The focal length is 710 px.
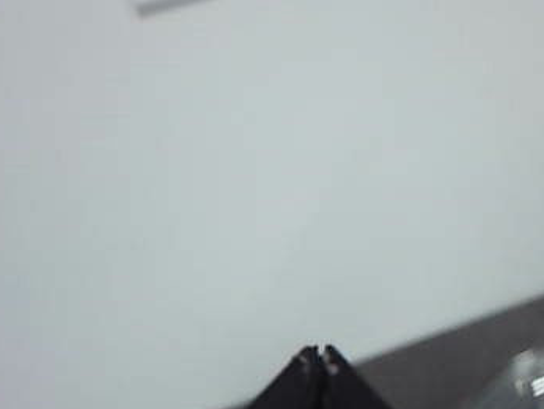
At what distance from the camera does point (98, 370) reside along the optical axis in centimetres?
83.7

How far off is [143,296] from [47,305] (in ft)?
0.336

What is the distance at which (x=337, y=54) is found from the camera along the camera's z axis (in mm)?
778

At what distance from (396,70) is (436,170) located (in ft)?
0.431

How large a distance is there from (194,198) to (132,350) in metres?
0.195

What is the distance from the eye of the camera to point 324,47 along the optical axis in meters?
0.773

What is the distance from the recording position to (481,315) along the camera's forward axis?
0.915 m

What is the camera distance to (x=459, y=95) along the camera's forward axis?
0.814 metres

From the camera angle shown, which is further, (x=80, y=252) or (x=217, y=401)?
(x=217, y=401)

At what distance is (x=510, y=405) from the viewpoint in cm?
50.9

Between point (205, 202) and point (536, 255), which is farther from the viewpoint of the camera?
point (536, 255)

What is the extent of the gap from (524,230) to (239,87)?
40.3cm

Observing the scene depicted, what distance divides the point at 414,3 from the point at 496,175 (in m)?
0.231

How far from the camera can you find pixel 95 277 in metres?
0.806

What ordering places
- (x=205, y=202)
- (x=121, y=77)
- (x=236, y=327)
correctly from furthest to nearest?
(x=236, y=327) > (x=205, y=202) > (x=121, y=77)

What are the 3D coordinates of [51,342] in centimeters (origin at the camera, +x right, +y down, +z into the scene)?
(-24.7, 15.5, 81.6)

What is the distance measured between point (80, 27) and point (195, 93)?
0.420 feet

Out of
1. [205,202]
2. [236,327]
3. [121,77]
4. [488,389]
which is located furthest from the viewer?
[236,327]

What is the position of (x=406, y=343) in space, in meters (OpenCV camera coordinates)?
(0.175, 0.181, 0.914)

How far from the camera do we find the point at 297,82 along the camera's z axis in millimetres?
780

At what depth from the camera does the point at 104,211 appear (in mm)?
785

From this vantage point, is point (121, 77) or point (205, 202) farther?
point (205, 202)

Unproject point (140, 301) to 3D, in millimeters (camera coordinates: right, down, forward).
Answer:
(-149, 111, 824)
